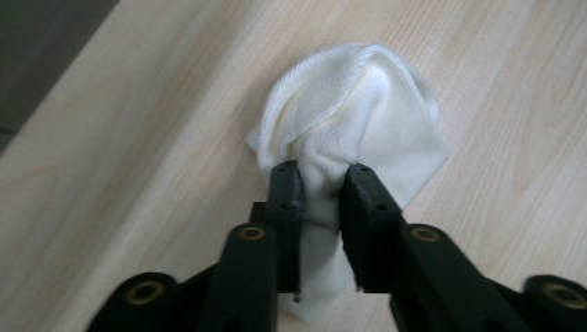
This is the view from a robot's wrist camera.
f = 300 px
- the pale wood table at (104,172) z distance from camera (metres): 0.107
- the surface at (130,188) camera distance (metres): 0.109
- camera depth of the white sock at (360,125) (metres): 0.099
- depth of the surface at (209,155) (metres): 0.115
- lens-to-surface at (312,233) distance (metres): 0.096
